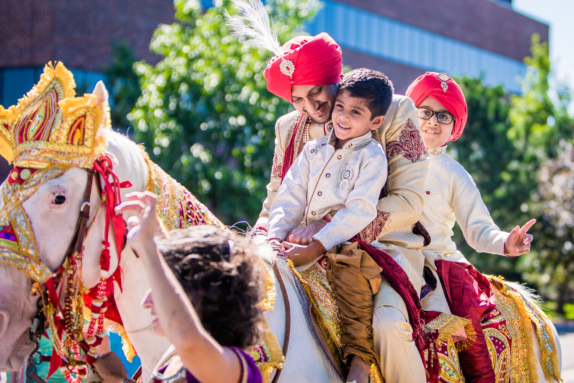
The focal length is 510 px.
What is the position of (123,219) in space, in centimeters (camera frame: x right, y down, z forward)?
(-65, 11, 204)

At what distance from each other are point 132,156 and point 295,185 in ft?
2.68

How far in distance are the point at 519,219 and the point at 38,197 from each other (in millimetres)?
18770

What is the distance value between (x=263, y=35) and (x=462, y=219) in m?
1.78

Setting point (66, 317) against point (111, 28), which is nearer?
point (66, 317)

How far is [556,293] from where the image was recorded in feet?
70.2

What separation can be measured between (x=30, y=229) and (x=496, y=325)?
8.51ft

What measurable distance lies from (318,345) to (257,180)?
7.58 metres

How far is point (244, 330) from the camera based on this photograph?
1.55 meters

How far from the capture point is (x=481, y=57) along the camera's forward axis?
31.3m

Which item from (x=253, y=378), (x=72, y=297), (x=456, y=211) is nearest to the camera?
(x=253, y=378)

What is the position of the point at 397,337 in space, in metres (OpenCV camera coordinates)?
(0.48, 0.63, 2.20)

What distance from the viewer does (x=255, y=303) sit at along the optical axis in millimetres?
1593

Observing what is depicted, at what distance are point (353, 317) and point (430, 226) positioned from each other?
1.33 meters

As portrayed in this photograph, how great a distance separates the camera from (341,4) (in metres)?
23.4

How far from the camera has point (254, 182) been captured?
934cm

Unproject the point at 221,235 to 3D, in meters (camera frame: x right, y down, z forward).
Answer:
(-0.20, 0.14, 1.59)

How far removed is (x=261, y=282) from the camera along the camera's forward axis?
5.32 feet

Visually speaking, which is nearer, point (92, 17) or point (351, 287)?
point (351, 287)

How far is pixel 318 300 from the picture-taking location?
2.23 m

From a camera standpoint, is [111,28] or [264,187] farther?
[111,28]

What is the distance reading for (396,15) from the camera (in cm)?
2684

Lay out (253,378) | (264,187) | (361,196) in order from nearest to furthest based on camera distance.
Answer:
(253,378) → (361,196) → (264,187)
